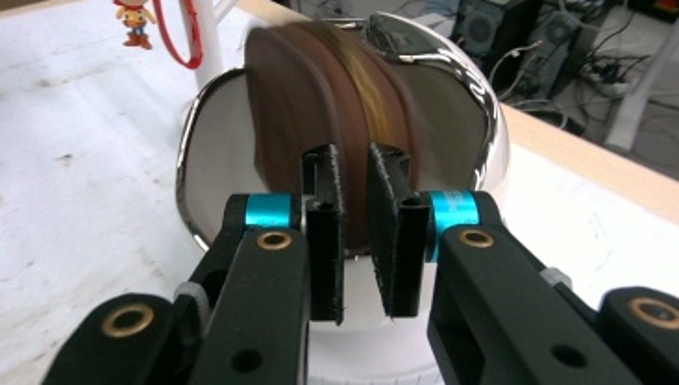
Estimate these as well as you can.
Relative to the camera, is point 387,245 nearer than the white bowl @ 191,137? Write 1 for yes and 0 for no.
1
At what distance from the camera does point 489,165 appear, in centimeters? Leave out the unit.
12.4
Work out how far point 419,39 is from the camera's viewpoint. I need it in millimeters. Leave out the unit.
153
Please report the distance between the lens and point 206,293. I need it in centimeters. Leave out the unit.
7.0
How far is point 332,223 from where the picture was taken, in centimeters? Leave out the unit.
8.5
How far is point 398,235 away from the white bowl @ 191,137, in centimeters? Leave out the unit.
11.5
